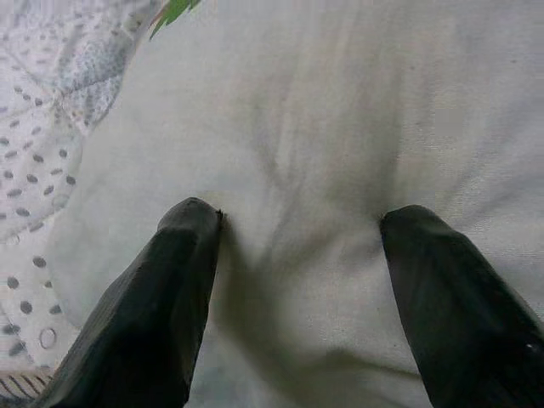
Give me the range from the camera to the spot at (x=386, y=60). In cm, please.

9.8

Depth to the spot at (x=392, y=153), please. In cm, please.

9.9

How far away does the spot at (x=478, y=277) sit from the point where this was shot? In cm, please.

6.5

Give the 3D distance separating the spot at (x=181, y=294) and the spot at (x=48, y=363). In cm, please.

17.3

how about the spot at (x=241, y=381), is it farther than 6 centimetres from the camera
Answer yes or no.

Yes.

